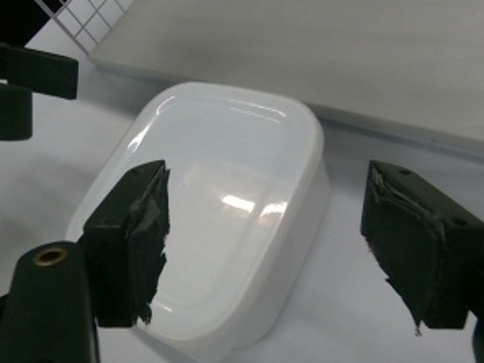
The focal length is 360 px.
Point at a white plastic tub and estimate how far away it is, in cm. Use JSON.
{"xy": [236, 138], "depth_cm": 17.2}
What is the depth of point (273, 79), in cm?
25.2
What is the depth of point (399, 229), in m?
0.08
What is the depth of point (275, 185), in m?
0.15
